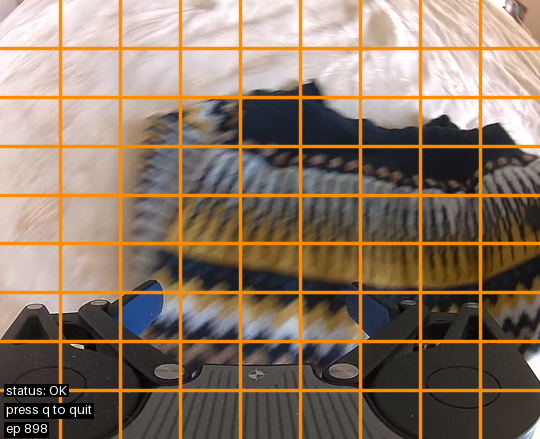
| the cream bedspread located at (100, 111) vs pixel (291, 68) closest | the cream bedspread located at (100, 111) |
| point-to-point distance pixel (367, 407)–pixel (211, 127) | 22.6 cm |
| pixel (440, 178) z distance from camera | 24.4 cm |
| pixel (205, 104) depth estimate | 24.5 cm |
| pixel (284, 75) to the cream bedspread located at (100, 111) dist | 18.8 cm |
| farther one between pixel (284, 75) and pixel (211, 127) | pixel (284, 75) |
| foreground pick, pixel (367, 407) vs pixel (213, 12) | pixel (367, 407) |
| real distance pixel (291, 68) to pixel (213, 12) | 16.4 cm |
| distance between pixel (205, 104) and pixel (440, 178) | 22.7 cm |
